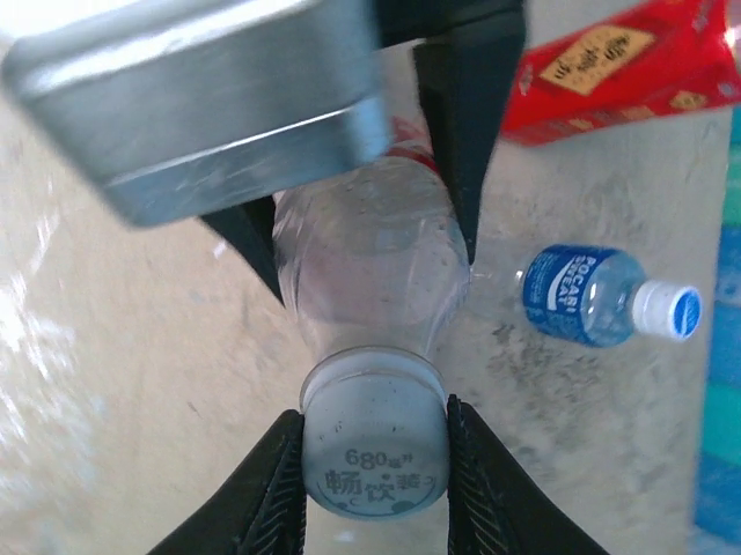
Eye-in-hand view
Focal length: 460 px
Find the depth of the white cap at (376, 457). 8.8cm
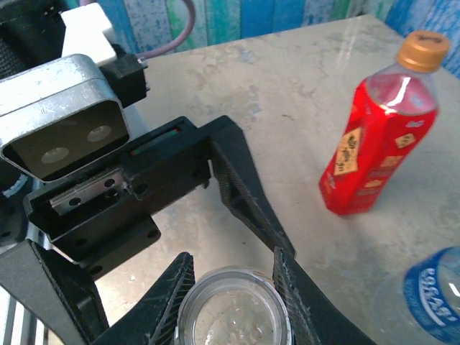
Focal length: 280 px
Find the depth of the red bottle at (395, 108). 22.3cm
